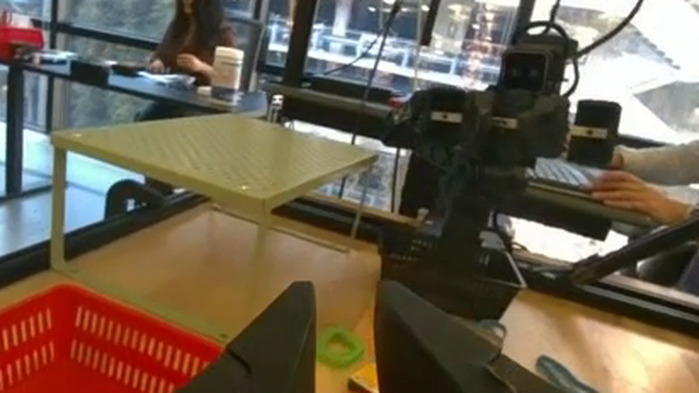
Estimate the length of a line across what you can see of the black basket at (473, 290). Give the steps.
Physical size ~ 14.2 cm
Edge pixels: (381, 259), (518, 293)
Size in pixels = sqrt((518 - 381)**2 + (293 - 259)**2) = 141 px
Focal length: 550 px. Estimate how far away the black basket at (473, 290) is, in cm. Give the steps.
Depth = focal length * physical size / size in pixels = 550 * 14.2 / 141 = 55.4 cm
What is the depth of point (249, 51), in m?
2.251
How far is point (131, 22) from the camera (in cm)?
347.9
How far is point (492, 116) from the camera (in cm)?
56.8
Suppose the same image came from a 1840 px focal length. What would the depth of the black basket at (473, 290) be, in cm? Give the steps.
Depth = focal length * physical size / size in pixels = 1840 * 14.2 / 141 = 185.3 cm
